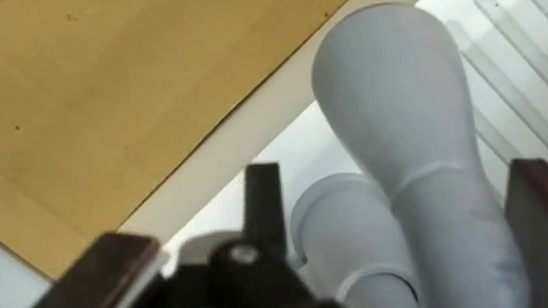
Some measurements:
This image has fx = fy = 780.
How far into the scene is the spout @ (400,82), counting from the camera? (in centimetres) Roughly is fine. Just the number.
17
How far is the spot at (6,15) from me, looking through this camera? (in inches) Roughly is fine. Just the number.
15
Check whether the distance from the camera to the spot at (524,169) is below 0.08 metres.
No
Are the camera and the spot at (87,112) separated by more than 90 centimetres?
No
